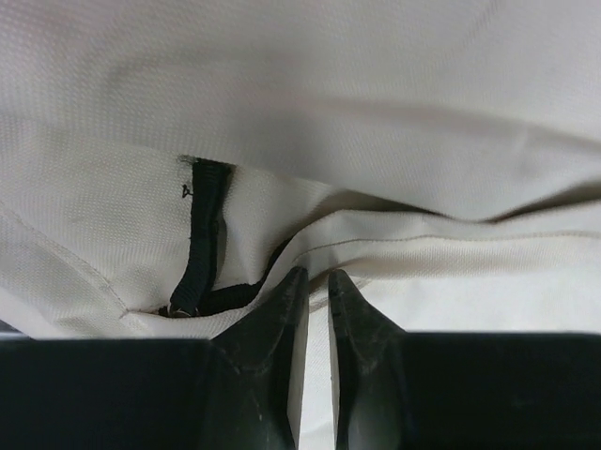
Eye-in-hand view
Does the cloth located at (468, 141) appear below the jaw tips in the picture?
no
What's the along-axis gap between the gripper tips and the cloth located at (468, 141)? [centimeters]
3.0 cm
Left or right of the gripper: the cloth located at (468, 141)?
right
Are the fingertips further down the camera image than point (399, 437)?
no
